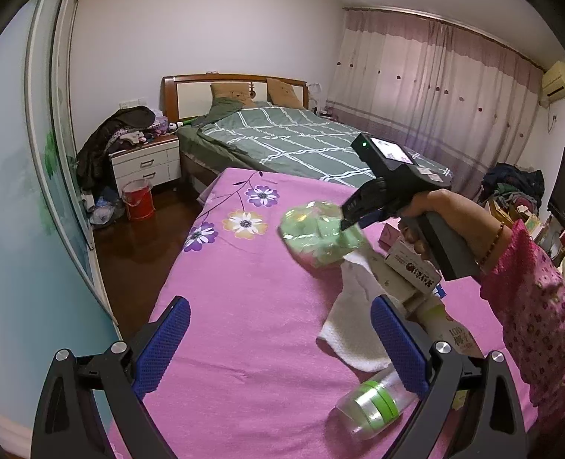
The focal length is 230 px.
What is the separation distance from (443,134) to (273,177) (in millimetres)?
2956

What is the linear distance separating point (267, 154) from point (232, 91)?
1.28 m

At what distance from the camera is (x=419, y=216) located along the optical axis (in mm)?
225

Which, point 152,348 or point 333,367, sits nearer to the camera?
point 152,348

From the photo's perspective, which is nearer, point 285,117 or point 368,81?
point 285,117

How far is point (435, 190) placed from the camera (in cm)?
21.4

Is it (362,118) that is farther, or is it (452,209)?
(362,118)

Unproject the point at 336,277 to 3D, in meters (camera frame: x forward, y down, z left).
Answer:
(0.310, 0.067, -0.076)

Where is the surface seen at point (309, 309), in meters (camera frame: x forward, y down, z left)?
(0.263, 0.096, -0.033)

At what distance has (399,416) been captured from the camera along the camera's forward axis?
15.4 centimetres

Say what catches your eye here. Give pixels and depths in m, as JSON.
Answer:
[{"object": "pink flowered cover", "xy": [242, 290], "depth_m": 0.274}, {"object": "green quilt", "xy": [298, 144], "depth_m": 1.477}, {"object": "red logo", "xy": [412, 268], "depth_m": 0.234}, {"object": "white paper towel", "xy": [354, 320], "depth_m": 0.241}, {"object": "green plastic packet", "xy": [317, 238], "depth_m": 0.345}, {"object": "green label", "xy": [373, 405], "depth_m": 0.129}]

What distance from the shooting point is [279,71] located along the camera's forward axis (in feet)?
7.83

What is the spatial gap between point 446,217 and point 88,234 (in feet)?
5.85

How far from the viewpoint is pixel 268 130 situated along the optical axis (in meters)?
1.72

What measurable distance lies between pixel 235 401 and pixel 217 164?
1418 mm

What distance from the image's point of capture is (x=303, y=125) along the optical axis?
2123 mm

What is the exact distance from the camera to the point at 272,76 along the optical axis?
2370 millimetres

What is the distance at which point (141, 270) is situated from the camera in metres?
1.17
